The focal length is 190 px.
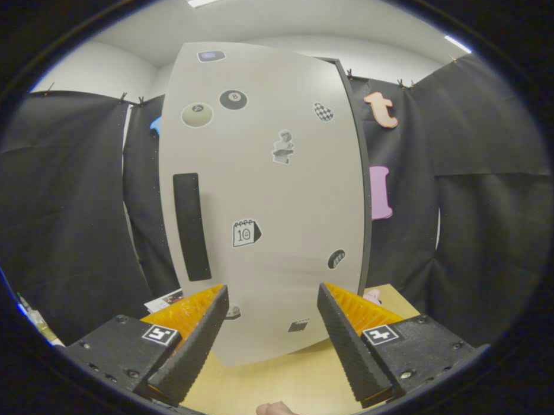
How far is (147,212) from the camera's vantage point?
2.719 ft

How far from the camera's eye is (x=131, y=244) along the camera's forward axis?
79.5 cm

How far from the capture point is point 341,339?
3.21 inches

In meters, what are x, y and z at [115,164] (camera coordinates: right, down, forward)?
(-0.863, -0.274, 0.722)

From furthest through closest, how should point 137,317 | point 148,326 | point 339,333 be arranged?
1. point 137,317
2. point 339,333
3. point 148,326

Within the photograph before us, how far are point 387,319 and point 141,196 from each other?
108.6 cm

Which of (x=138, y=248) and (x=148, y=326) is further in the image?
(x=138, y=248)

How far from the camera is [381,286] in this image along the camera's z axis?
82.0cm

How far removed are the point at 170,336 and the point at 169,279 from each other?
1.03 m

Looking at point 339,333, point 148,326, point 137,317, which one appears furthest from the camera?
point 137,317

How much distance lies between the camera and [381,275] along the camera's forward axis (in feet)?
2.95

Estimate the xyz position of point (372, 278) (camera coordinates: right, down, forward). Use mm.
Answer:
(548, 455, 908)

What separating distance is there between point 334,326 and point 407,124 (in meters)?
1.17

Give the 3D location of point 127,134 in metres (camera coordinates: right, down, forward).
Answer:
(-0.871, -0.504, 0.776)

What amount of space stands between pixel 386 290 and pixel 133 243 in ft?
4.56

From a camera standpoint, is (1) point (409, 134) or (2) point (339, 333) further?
(1) point (409, 134)

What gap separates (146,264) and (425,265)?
1636 millimetres

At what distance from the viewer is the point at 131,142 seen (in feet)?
2.60

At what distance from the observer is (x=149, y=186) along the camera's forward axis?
82.6cm

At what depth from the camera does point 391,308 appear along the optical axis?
592 millimetres

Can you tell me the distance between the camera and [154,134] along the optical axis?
81.8cm

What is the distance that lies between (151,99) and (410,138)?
1.55 meters

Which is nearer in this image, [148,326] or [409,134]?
[148,326]
